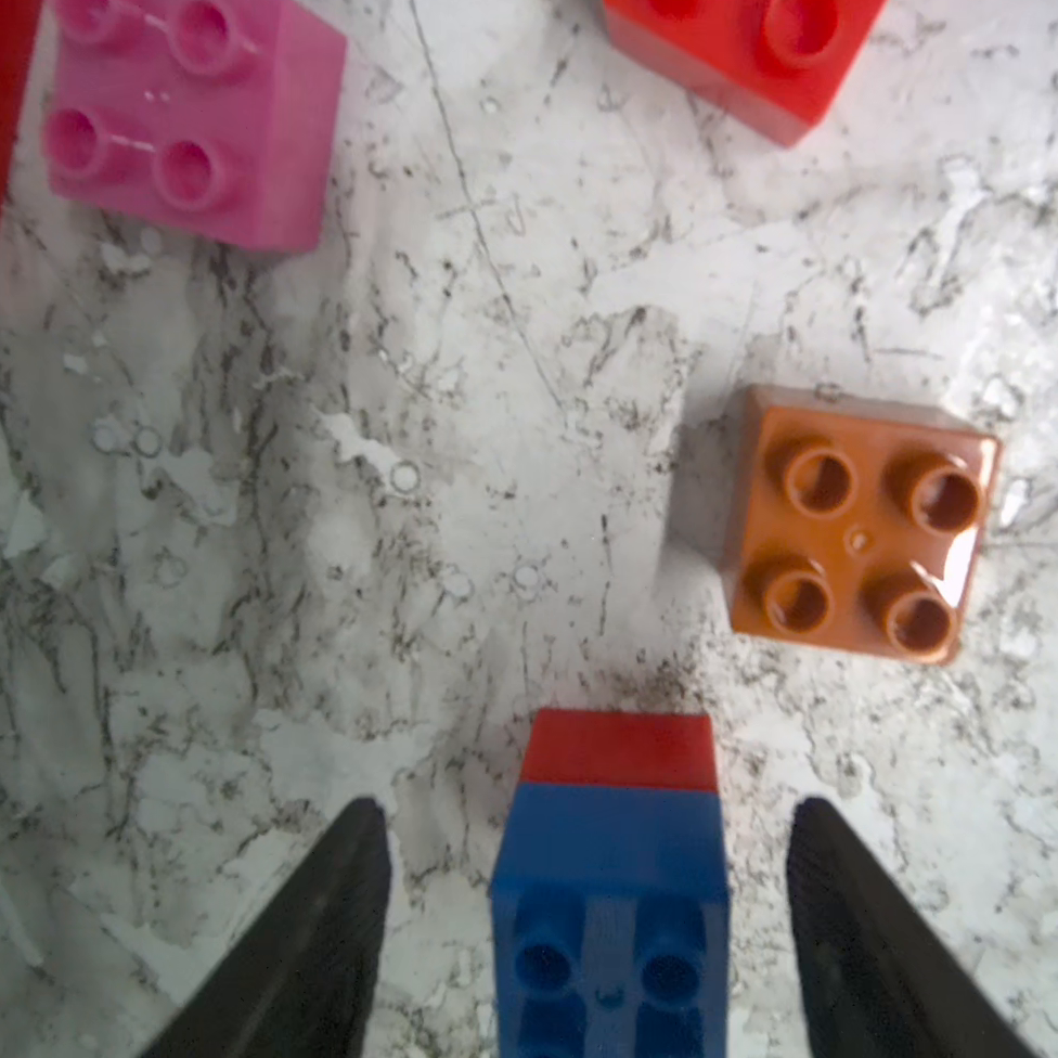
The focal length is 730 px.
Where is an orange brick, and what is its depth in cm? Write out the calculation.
Pixel: (865, 478)
Endpoints: (734, 508), (977, 543)
Size in pixels = √((977 - 734)² + (543 - 508)²) = 246 px
Physical size ≈ 3.2 cm
Distance = focal length × physical size / size in pixels = 730 × 3.2 / 246 = 9.5 cm
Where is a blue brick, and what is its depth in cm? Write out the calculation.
Pixel: (611, 889)
Endpoints: (493, 920), (727, 920)
Size in pixels = 727 - 493 = 234 px
Physical size ≈ 2.9 cm
Distance = focal length × physical size / size in pixels = 730 × 2.9 / 234 = 9.0 cm
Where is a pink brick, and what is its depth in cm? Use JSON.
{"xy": [200, 67], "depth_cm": 9.1}
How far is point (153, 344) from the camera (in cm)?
11.9
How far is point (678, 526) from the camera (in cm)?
11.8
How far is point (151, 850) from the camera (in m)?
0.140
